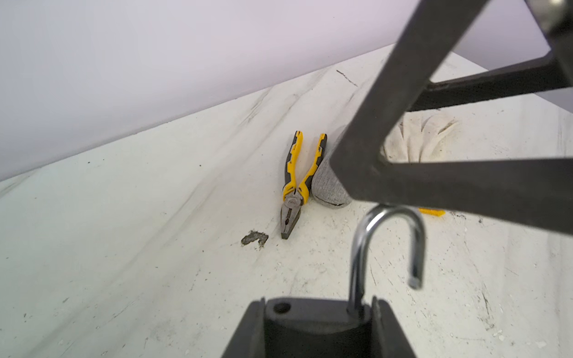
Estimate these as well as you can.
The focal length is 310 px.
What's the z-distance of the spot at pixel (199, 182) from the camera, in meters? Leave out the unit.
0.452
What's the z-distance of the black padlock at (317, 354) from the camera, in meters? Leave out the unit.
0.090
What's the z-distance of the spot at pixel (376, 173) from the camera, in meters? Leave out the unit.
0.083
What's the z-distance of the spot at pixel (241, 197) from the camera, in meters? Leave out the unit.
0.428
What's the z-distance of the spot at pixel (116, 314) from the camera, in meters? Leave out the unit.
0.347
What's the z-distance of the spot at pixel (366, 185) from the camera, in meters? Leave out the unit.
0.088
